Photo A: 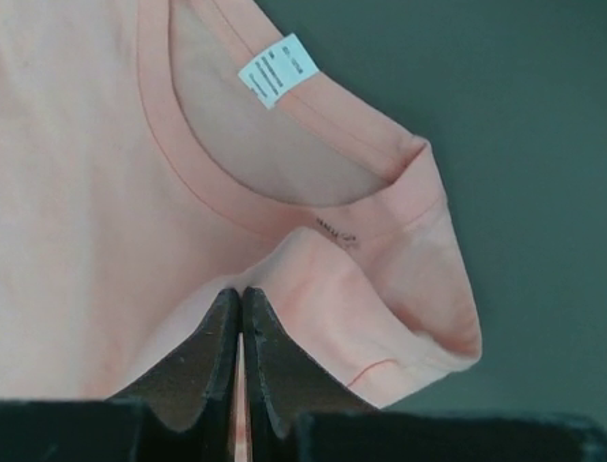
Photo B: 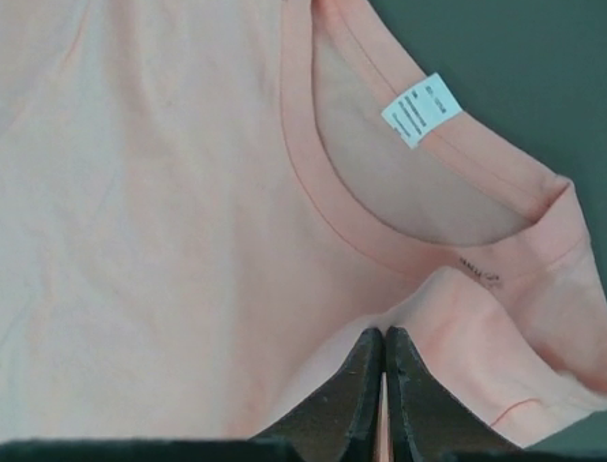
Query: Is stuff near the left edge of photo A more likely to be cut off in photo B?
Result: no
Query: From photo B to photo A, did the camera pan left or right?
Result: right
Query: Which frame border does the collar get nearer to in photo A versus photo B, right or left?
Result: left
